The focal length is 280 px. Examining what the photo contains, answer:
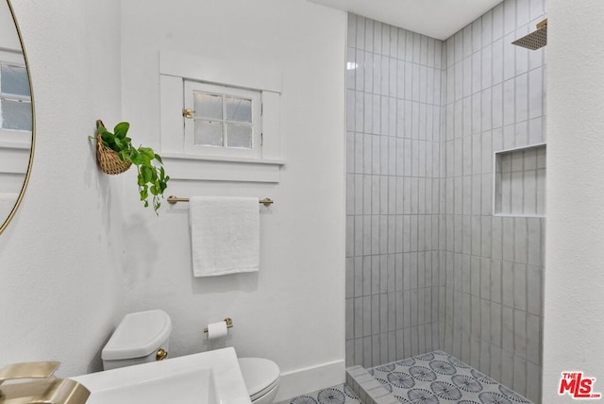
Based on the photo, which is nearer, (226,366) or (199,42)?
(226,366)

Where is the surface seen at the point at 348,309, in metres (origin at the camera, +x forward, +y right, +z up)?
(1.98, 0.33, -0.75)

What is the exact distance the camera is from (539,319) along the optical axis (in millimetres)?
1667

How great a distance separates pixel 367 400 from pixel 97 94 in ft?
6.80

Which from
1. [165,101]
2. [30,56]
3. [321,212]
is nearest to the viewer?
[30,56]

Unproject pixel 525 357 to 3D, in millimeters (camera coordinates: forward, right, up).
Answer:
(1737, 1373, -955)

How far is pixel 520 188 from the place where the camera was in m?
1.82

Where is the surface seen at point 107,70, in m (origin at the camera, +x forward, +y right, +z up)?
(1.21, -0.84, 0.57)

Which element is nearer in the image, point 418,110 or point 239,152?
point 239,152

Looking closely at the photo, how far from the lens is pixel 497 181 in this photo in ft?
6.35

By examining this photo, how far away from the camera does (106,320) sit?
3.75 ft

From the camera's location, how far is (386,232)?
2104 millimetres

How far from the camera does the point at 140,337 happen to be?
1114 millimetres

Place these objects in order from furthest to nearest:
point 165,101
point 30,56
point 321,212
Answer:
point 321,212
point 165,101
point 30,56

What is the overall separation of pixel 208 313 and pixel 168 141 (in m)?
0.99

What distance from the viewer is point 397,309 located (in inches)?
84.3

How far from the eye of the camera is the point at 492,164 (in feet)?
6.34

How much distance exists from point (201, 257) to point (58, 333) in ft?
2.63

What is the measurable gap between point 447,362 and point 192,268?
199cm

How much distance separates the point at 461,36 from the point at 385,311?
216 cm

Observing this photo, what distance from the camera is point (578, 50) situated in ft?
2.11

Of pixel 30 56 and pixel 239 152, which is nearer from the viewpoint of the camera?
pixel 30 56

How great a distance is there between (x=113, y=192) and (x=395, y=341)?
2097 millimetres
